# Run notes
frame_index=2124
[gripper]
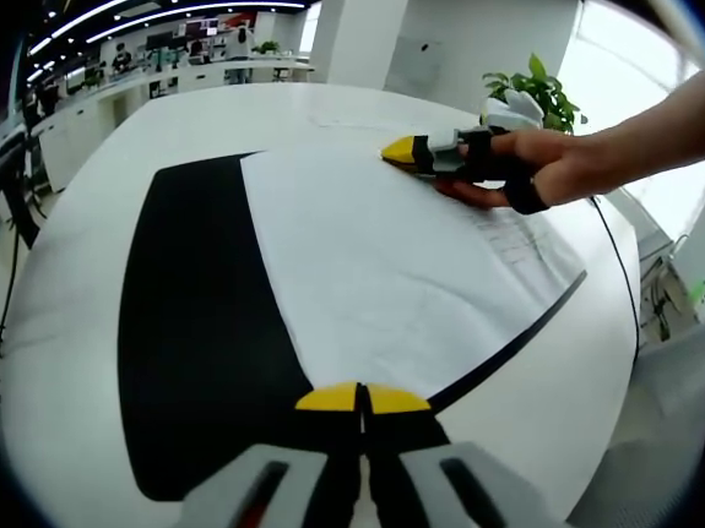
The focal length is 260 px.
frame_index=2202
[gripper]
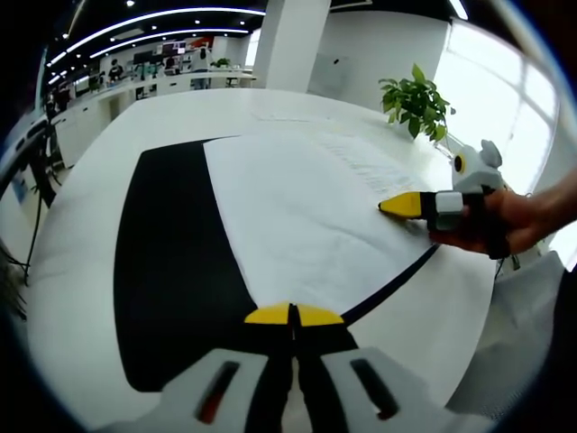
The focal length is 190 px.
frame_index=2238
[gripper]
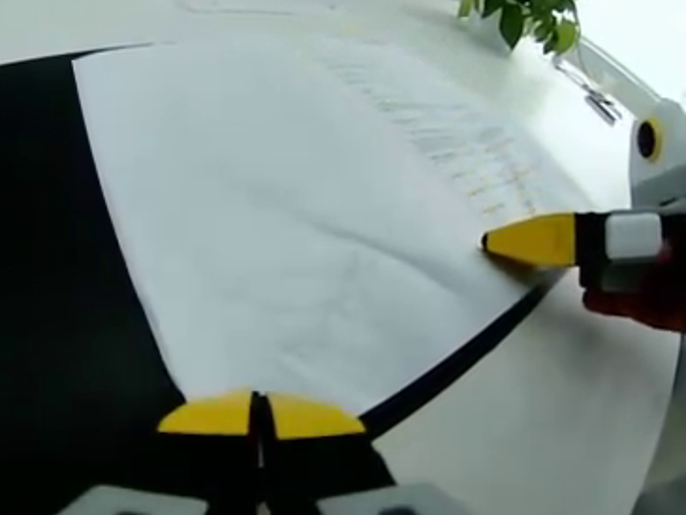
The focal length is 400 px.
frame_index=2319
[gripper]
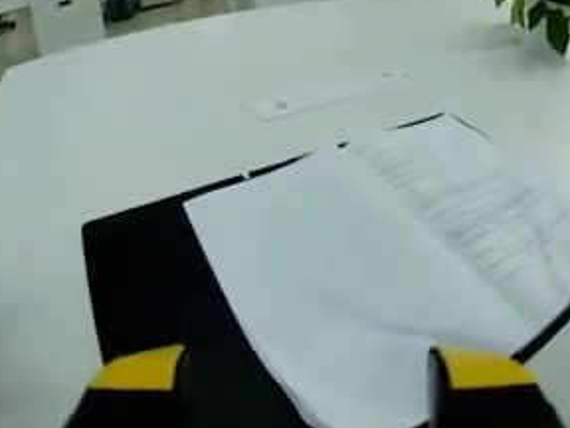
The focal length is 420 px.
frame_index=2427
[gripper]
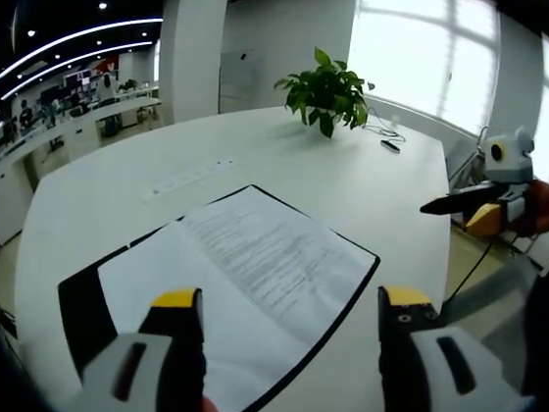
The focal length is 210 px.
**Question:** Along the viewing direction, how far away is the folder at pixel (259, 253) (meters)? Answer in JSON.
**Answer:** {"answer_m": 0.307}

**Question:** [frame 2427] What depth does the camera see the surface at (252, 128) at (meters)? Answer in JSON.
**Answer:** {"answer_m": 0.869}

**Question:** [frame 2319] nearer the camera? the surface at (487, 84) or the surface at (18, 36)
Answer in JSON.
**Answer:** {"answer": "surface at (487, 84)"}

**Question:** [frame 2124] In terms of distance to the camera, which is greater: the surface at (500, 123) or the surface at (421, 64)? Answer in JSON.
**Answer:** {"answer": "surface at (421, 64)"}

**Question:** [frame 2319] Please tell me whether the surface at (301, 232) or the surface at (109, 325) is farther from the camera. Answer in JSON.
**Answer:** {"answer": "surface at (301, 232)"}

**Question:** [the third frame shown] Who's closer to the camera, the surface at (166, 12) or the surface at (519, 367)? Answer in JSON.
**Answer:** {"answer": "surface at (519, 367)"}

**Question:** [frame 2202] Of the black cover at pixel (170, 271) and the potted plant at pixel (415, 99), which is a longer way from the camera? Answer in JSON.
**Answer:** {"answer": "potted plant"}

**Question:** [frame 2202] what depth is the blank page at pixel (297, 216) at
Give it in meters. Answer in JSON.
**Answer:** {"answer_m": 0.185}

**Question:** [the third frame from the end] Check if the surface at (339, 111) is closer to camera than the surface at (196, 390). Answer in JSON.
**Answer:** {"answer": false}

